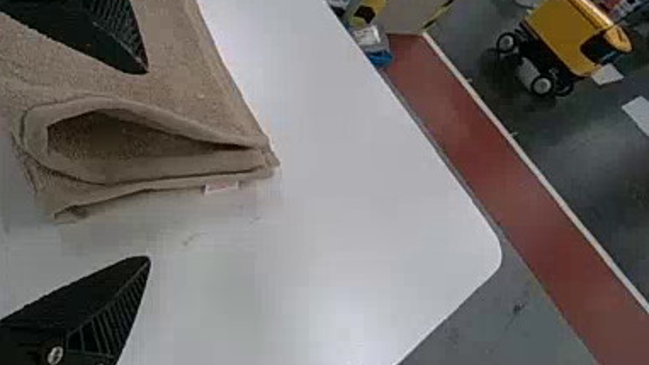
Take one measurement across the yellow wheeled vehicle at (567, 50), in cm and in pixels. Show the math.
True size ≈ 77.2 cm
Edges: (533, 10), (589, 76)
Apparent size = √((589 - 533)² + (76 - 10)²) = 87 px
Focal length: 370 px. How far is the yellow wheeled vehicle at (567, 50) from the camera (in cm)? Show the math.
Depth = focal length × true size / apparent size = 370 × 77.2 / 87 = 328.3 cm
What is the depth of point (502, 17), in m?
4.395
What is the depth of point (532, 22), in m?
3.308
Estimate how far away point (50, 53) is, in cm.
25.3
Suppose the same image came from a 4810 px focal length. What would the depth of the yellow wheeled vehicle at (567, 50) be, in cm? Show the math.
Depth = focal length × true size / apparent size = 4810 × 77.2 / 87 = 4268.2 cm
